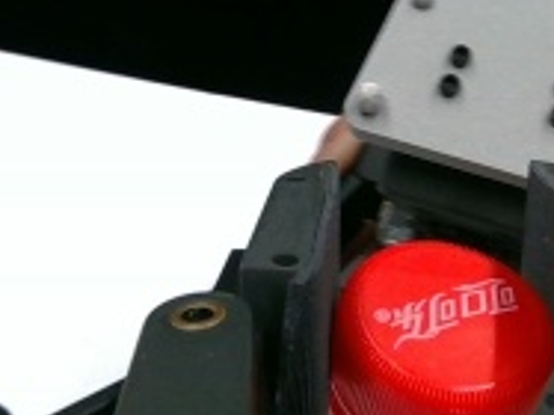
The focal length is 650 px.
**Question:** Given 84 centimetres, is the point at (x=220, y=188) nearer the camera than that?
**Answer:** yes

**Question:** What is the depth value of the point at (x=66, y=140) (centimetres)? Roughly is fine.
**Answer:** 48

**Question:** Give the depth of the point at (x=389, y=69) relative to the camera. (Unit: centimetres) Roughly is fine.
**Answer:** 13

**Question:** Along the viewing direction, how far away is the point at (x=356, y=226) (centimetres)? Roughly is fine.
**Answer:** 17

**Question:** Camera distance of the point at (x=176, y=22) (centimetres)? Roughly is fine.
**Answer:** 103

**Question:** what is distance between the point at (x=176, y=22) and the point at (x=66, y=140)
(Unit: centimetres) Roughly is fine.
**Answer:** 60

